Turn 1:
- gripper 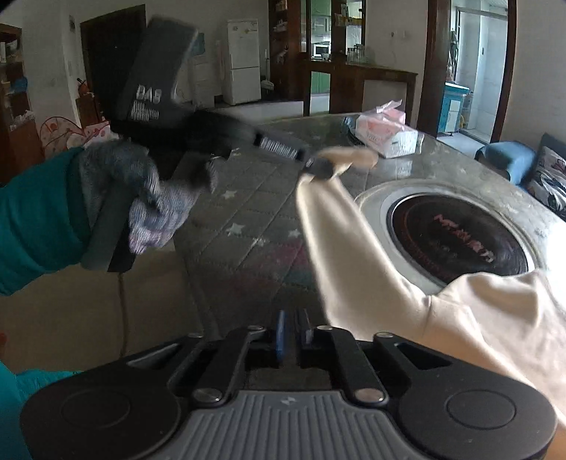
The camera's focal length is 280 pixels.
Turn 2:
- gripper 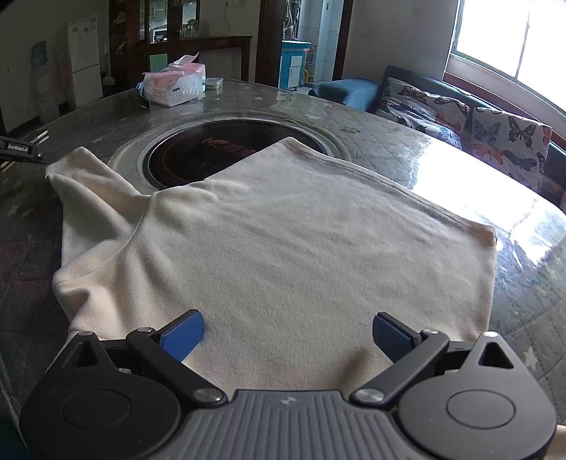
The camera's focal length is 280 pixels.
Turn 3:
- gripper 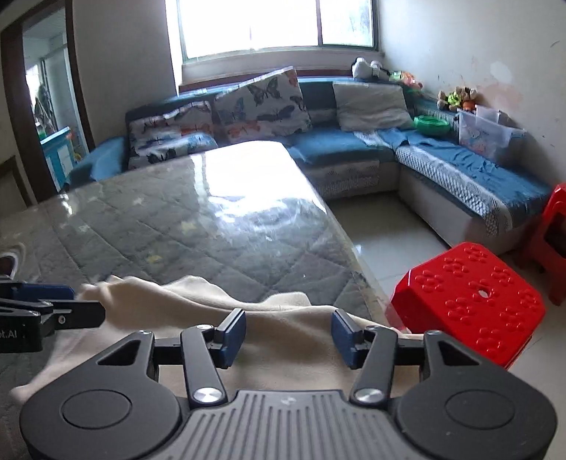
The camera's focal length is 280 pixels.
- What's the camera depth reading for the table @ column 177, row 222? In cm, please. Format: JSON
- {"answer_cm": 32.4}
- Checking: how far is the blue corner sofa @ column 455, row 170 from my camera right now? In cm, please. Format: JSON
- {"answer_cm": 113.3}
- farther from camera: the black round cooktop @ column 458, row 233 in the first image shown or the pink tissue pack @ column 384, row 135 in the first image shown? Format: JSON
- {"answer": "pink tissue pack"}
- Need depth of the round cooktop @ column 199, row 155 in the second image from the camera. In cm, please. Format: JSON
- {"answer_cm": 32.9}
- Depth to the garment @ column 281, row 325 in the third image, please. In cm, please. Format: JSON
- {"answer_cm": 15.9}
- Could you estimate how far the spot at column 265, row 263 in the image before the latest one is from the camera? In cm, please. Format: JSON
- {"answer_cm": 19.5}
